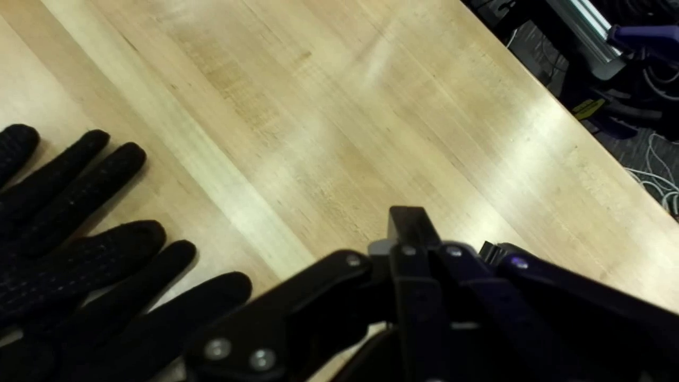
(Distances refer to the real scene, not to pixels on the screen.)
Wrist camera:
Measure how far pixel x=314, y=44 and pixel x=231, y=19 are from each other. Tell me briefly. It's about 6.6 centimetres.
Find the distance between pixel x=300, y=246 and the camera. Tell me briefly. It's 26.0 centimetres away.
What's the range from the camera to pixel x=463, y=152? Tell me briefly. 30.9 centimetres from the camera.
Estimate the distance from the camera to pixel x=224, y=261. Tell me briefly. Roughly 24.6 centimetres from the viewpoint.
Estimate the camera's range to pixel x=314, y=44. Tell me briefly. Somewhere near 30.9 centimetres.
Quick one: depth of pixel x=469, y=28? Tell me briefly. It's roughly 34.9 centimetres from the lens.
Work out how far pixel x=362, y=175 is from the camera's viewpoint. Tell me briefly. Approximately 28.5 centimetres.
